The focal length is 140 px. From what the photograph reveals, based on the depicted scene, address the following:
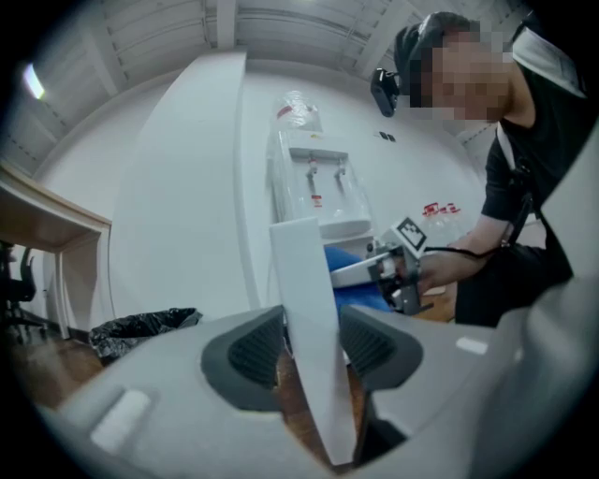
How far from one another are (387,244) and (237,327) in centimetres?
23.0

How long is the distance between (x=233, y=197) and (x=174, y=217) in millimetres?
200

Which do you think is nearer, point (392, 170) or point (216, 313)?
point (216, 313)

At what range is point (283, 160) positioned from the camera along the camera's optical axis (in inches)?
16.79

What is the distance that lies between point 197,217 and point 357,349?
479 mm

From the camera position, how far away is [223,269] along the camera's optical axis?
362 millimetres

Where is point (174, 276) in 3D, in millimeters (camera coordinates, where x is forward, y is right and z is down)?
(313, -364, 104)

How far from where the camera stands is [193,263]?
0.339m

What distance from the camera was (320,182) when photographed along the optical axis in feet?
1.559

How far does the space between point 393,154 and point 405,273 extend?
1.494m

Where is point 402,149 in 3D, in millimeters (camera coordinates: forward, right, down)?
(1201, 1096, -997)

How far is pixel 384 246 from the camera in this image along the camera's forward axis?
0.214 metres

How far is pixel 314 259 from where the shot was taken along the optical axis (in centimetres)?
10.4

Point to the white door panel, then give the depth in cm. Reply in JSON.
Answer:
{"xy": [304, 281], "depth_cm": 10.0}

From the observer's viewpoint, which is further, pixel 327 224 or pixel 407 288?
pixel 327 224

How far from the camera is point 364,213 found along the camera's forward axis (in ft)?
1.538

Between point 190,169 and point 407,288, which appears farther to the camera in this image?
point 190,169

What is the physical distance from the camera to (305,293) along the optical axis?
99mm
